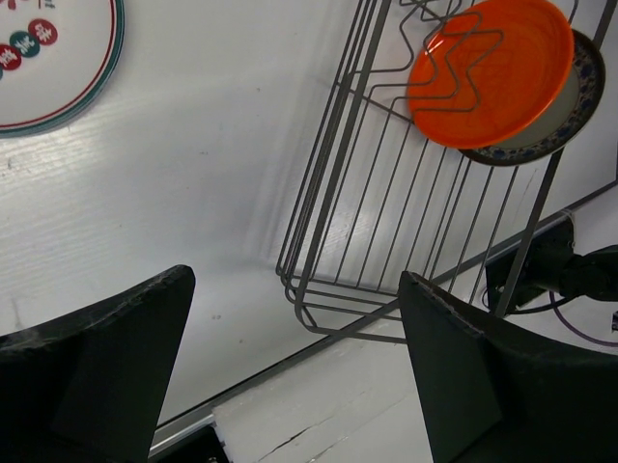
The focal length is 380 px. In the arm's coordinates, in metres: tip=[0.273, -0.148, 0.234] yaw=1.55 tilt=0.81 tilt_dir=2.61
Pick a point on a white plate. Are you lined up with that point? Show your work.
White plate: pixel (54, 63)
Going straight down, the gripper lands at: (191, 211)
Error right in the picture ≈ -0.092 m
Error up in the picture ≈ 0.113 m
Picture right, in the arm's axes = (cos(yaw), sin(yaw)) = (cos(1.55), sin(1.55)) = (0.021, 1.000)
Picture up, in the arm's axes = (-sin(yaw), cos(yaw)) = (-1.000, 0.021)
Move = error right × picture right + error up × picture up = -0.092 × (0.021, 1.000) + 0.113 × (-1.000, 0.021) = (-0.115, -0.090) m
Target = tip + move = (0.273, -0.148) + (-0.115, -0.090) = (0.158, -0.238) m
Distance to move = √((-0.115)² + (-0.090)²) = 0.146 m
Lined up (within 0.02 m)? 0.146 ≥ 0.02, so no
